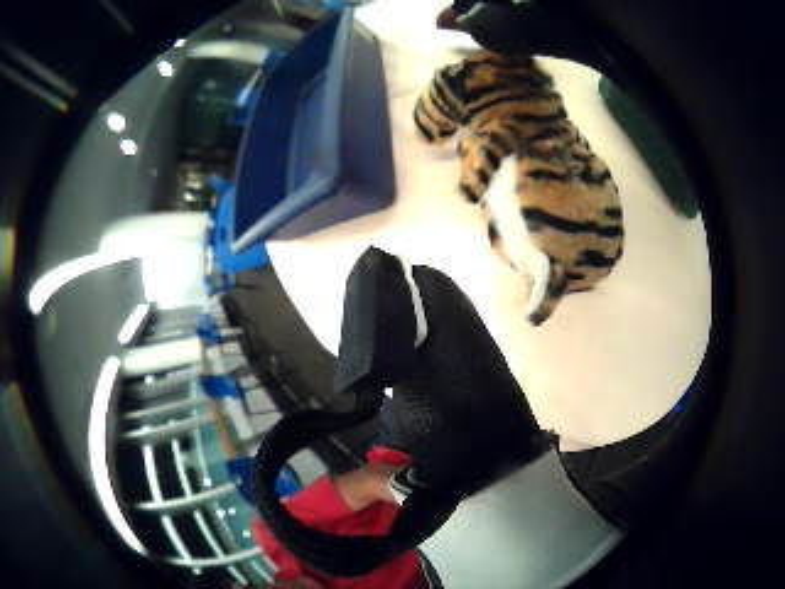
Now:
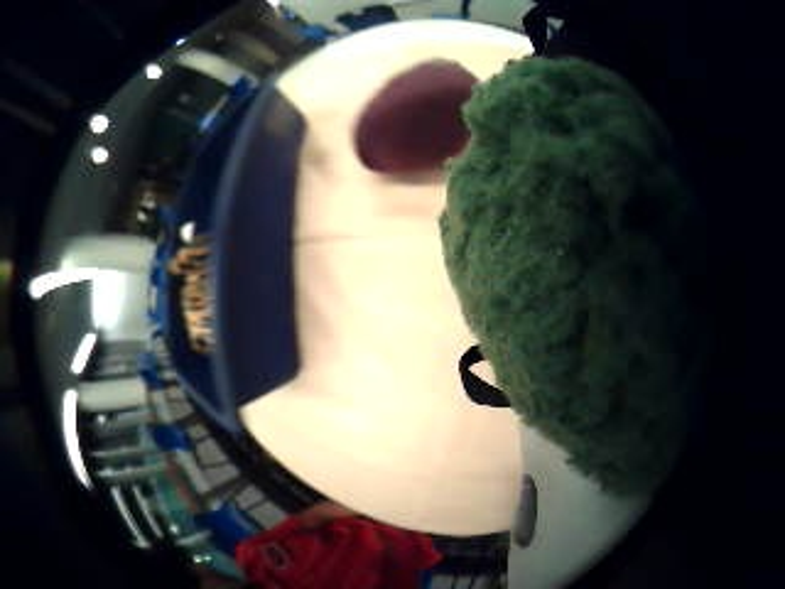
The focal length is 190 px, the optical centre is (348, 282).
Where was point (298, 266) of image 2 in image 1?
[387, 114]
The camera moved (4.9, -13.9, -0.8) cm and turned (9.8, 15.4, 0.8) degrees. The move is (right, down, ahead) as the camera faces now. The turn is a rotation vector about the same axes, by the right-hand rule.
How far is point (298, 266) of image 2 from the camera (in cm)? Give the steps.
In image 1: (387, 114)
Lens distortion: too large to triangulate
Depth by eye ≈ 21.0 cm
